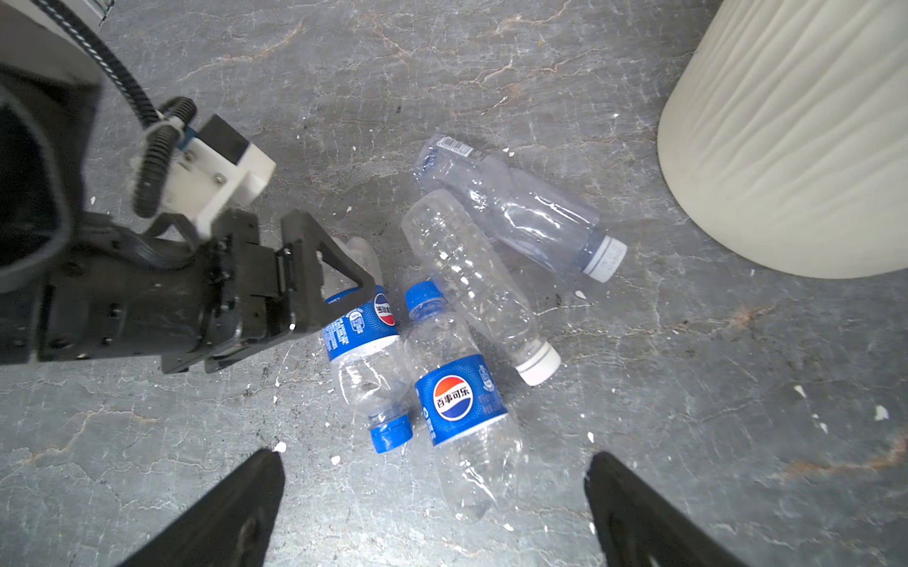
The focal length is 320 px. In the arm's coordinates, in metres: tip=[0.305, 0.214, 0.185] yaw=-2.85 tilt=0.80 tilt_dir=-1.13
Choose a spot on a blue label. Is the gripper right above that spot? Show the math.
Blue label: at (458, 392)
Going straight down, the gripper lands at: (458, 427)
Offset right in the picture ≈ 0.000 m
Offset up in the picture ≈ 0.020 m
Picture right, in the arm's axes = (cos(yaw), sin(yaw)) = (cos(-2.85), sin(-2.85)) = (-0.958, -0.287)
Picture up, in the arm's axes = (-sin(yaw), cos(yaw)) = (0.287, -0.958)
Move = offset right · picture right + offset up · picture up = 0.000 · (-0.958, -0.287) + 0.020 · (0.287, -0.958) = (0.006, -0.019) m
Goal = tip + move = (0.305, 0.214) + (0.006, -0.019) = (0.311, 0.195) m
Length of the move = √(0.006² + (-0.019)²) = 0.01992 m
Lined up (within 0.02 m)? 0.01992 < 0.02, so yes
